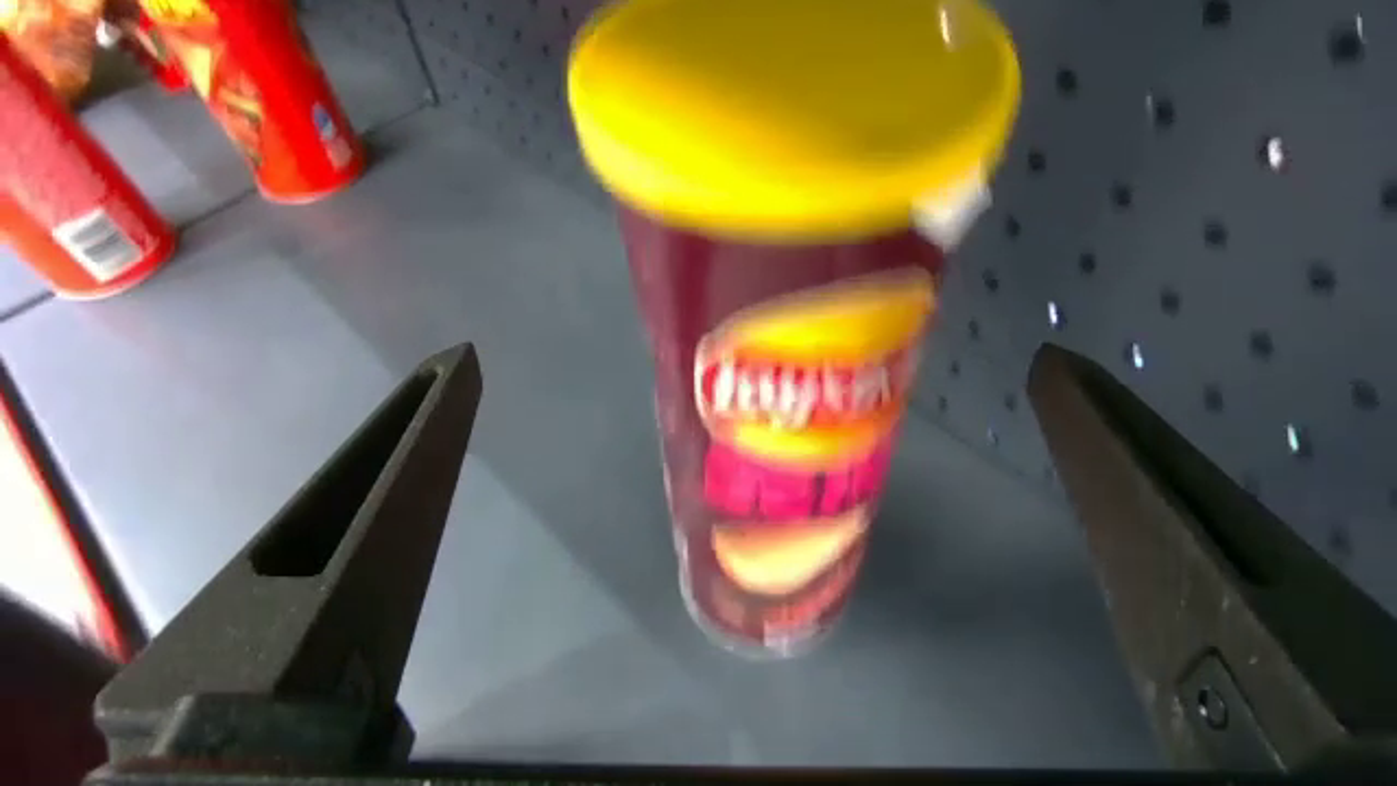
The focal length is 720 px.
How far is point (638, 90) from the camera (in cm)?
11.8
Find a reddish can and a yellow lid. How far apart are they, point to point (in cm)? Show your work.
Reddish can: at (234, 40), depth ≈ 36.2 cm
Yellow lid: at (782, 116), depth ≈ 11.0 cm
Gap across the image ≈ 28.4 cm
Depth gap = 36.2 - 11.0 = 25.2 cm
Total distance = √(gap across the image² + depth gap²) = √(28.4² + 25.2²) = 38.0 cm
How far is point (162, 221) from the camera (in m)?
0.42
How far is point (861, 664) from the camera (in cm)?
26.2
